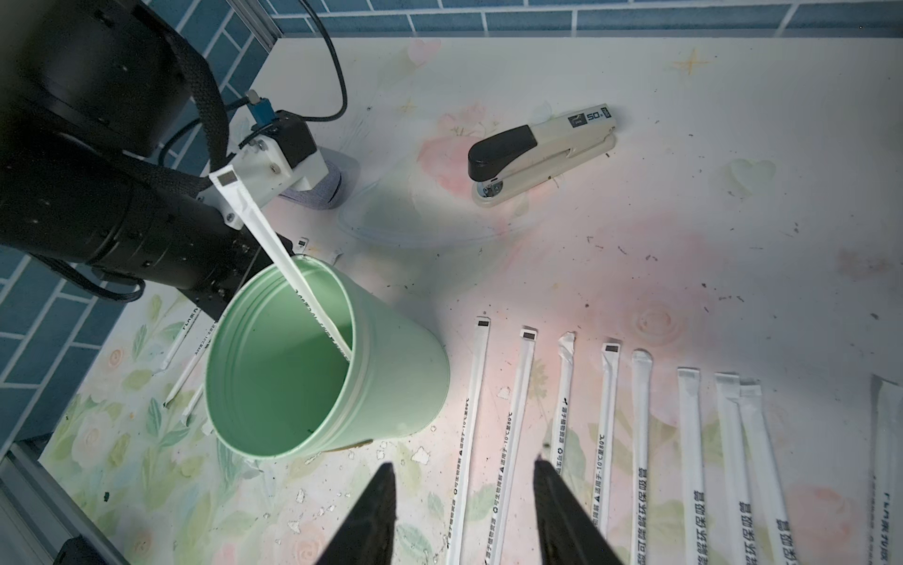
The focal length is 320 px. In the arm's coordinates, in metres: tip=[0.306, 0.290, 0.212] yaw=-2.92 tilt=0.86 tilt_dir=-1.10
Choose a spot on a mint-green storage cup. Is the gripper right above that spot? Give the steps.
Mint-green storage cup: pixel (396, 375)
Spot straight below the gripper: (522, 441)
Gap right in the picture ~ -0.069 m
Gap up in the picture ~ 0.041 m
Picture right, in the arm's axes = (cos(yaw), sin(yaw)) = (cos(-2.92), sin(-2.92)) = (-0.976, -0.220)
Picture up, in the arm's axes = (-sin(yaw), cos(yaw)) = (0.220, -0.976)
Move = gap right * picture right + gap up * picture up = -0.069 * (-0.976, -0.220) + 0.041 * (0.220, -0.976) = (0.076, -0.025) m
Target = tip + move = (0.306, 0.290) + (0.076, -0.025) = (0.382, 0.265) m
Distance to move = sqrt(0.076**2 + (-0.025)**2) = 0.080 m
Lined up (within 0.02 m)? 0.080 >= 0.02, so no
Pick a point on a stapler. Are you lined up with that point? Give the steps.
Stapler: pixel (528, 154)
Spot straight below the gripper: (522, 441)
Gap right in the picture ~ 0.027 m
Gap up in the picture ~ 0.241 m
Picture right, in the arm's axes = (cos(yaw), sin(yaw)) = (cos(-2.92), sin(-2.92)) = (-0.976, -0.220)
Picture up, in the arm's axes = (-sin(yaw), cos(yaw)) = (0.220, -0.976)
Move = gap right * picture right + gap up * picture up = 0.027 * (-0.976, -0.220) + 0.241 * (0.220, -0.976) = (0.027, -0.241) m
Target = tip + move = (0.306, 0.290) + (0.027, -0.241) = (0.333, 0.049) m
Distance to move = sqrt(0.027**2 + (-0.241)**2) = 0.243 m
Lined up (within 0.02 m)? 0.243 >= 0.02, so no
